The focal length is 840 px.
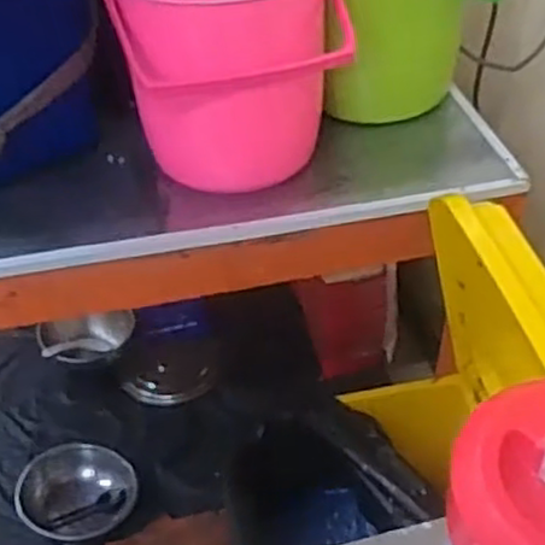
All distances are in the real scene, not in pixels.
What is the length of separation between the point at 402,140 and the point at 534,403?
0.732 meters

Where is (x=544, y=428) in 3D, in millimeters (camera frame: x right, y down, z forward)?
(131, 75, 395)

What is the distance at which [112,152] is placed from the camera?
3.274 feet

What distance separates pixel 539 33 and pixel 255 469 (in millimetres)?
741

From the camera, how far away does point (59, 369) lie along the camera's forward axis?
64.06 inches

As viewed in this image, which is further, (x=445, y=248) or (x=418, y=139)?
(x=418, y=139)

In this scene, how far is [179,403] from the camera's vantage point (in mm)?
1636

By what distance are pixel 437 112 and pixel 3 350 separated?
97.6 centimetres

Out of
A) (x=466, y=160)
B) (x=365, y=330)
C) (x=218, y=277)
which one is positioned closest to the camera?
(x=218, y=277)

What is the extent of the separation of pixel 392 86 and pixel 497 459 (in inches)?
28.77

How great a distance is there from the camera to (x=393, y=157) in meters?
1.094

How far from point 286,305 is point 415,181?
548mm

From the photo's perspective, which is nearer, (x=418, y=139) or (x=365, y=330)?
(x=418, y=139)

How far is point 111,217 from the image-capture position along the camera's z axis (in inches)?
37.36

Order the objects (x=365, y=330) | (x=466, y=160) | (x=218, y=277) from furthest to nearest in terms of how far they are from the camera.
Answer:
(x=365, y=330)
(x=466, y=160)
(x=218, y=277)

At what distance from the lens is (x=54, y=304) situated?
94.0 cm

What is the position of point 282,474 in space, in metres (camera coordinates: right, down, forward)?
(0.014, 0.275, 1.116)

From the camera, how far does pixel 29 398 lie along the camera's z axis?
158.9cm

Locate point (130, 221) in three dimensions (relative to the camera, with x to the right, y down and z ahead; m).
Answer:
(-0.155, -0.053, 0.949)

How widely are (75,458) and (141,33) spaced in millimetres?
830

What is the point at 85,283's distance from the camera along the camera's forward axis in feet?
3.090

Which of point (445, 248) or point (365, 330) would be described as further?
point (365, 330)

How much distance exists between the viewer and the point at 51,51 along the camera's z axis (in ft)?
3.072
